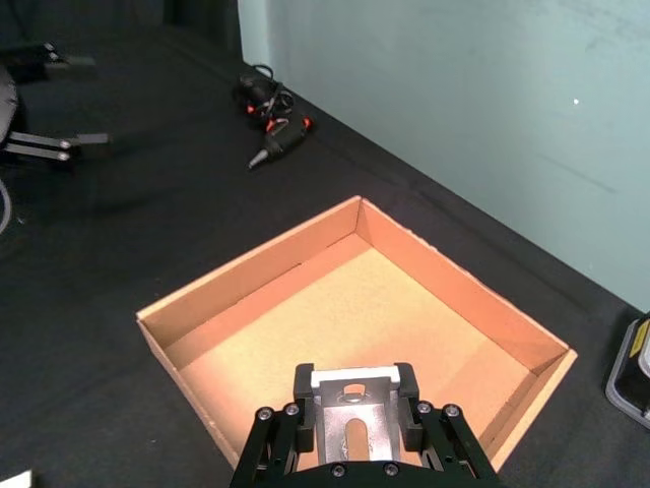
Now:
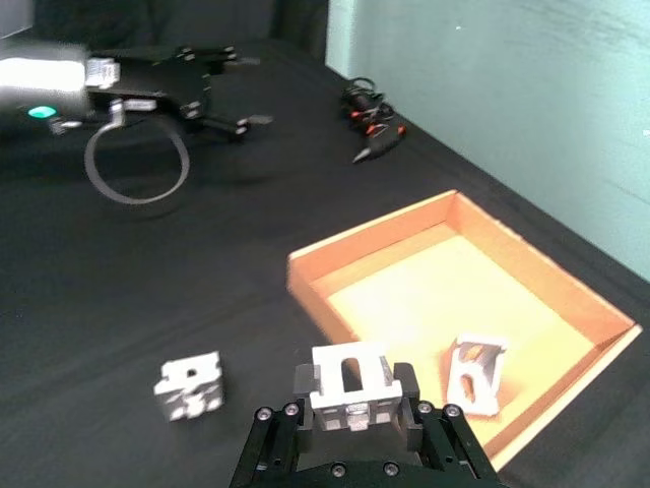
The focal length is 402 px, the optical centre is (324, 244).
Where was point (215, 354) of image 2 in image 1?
[28, 474]
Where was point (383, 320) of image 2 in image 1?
[270, 379]
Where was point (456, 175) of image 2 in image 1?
[371, 170]
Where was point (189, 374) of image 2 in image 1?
out of view
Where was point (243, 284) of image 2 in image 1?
[88, 353]
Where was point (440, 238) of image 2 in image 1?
[351, 253]
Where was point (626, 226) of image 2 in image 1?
[565, 202]
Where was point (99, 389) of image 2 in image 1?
out of view
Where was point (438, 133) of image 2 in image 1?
[368, 116]
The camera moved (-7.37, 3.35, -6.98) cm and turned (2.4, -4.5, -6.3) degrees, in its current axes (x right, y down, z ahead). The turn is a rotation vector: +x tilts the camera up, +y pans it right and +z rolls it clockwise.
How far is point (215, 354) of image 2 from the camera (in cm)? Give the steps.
Same point in image 1: (28, 474)
Lens distortion: small
Corrected for the turn = (28, 474) rotated by (-2.4, 4.5, 6.3) degrees = (45, 452)
Shift in x = 45 - 215 = -170 px
Pixels from centre = 45 - 324 = -279 px
Depth = (focal length × move right - pixels from centre × move ahead) / shift = (402 × (-7.37) - (-279) × (-6.98)) / (-170) = (-2962.74 - 1947.42) / (-170) = -4910.16 / (-170) = 28.9 cm
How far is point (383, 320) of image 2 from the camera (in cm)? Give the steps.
Same point in image 1: (270, 379)
Lens distortion: small
Corrected for the turn = (270, 379) rotated by (-2.4, 4.5, 6.3) degrees = (286, 392)
Shift in x = 286 - 383 = -97 px
Pixels from centre = 286 - 324 = -38 px
Depth = (focal length × move right - pixels from centre × move ahead) / shift = (402 × (-7.37) - (-38) × (-6.98)) / (-97) = (-2962.74 - 265.24) / (-97) = -3227.98 / (-97) = 33.3 cm
